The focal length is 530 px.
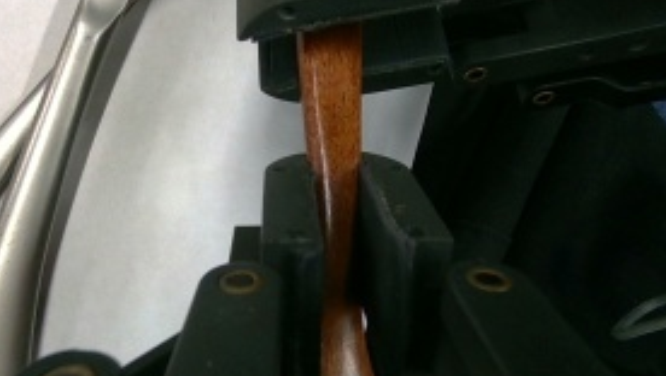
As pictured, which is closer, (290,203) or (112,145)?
(290,203)

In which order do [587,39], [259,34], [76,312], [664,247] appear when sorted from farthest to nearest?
[664,247] → [76,312] → [587,39] → [259,34]

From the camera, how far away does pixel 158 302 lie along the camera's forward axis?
0.152 metres

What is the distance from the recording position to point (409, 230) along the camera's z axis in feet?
0.247

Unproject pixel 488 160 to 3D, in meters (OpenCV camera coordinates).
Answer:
(0.063, -0.012, 0.221)

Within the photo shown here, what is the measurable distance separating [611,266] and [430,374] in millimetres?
183

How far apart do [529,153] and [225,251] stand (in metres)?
0.137

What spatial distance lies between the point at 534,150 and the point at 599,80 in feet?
0.340

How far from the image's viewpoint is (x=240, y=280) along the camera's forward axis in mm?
69

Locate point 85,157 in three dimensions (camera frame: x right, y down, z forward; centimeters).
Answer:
(-7.1, -0.9, 14.4)

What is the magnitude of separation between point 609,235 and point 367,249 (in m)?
0.182

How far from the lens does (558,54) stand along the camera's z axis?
0.119 metres

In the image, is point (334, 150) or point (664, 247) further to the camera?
point (664, 247)

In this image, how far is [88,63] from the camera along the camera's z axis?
135 mm

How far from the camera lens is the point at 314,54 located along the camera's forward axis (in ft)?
0.303

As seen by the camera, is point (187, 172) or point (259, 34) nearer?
point (259, 34)

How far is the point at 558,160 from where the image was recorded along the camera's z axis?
0.763 ft

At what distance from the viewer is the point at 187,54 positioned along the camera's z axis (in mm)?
156

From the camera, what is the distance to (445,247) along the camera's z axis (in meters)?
0.074

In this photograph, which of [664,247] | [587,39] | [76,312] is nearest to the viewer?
[587,39]

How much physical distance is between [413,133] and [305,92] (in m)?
0.097

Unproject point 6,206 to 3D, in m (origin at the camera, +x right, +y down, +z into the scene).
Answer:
(-0.088, 0.005, 0.134)
